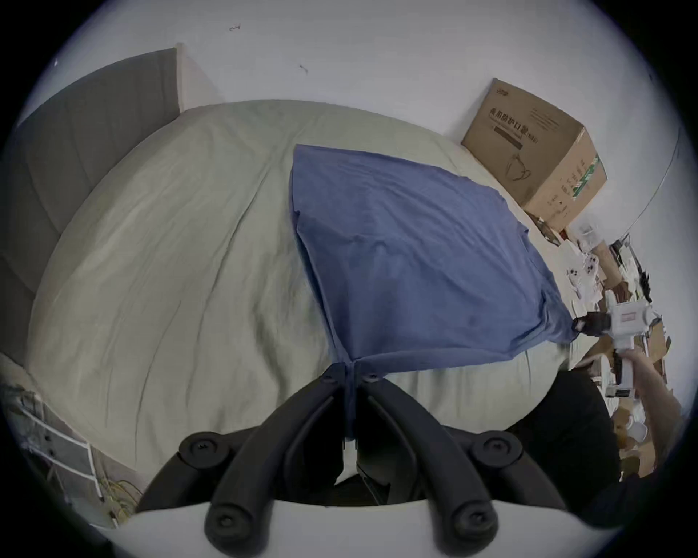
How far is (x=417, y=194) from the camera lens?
367 millimetres

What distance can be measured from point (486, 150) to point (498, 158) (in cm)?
9.6

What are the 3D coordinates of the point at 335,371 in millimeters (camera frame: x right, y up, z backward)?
(-7, -45, -96)

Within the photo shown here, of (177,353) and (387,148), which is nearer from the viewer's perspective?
(177,353)

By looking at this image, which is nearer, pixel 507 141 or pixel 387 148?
pixel 387 148

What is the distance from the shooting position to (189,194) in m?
0.253

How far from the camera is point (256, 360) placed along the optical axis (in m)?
0.167

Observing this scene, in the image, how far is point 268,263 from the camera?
8.76 inches

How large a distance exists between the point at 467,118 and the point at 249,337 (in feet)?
4.505

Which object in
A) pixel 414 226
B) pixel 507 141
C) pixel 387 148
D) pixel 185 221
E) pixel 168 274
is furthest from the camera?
pixel 507 141

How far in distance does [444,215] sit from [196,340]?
0.415 metres

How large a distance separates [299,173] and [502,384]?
45.8 cm

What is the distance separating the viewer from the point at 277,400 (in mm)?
152

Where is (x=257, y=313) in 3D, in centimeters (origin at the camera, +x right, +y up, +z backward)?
(-9.1, -3.3, -19.0)

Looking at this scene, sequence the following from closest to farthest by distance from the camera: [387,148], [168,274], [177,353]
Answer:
[177,353] < [168,274] < [387,148]

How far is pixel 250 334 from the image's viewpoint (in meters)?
0.177

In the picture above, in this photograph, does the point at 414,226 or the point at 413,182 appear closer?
the point at 414,226

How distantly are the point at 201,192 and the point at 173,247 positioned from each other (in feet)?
0.388

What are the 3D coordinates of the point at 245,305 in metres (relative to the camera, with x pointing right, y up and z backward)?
(-0.105, -0.026, -0.191)

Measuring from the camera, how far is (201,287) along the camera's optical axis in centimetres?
18.8

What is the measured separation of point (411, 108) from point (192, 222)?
1092 millimetres

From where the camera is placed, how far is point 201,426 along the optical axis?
0.119 metres

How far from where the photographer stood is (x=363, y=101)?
2.423ft
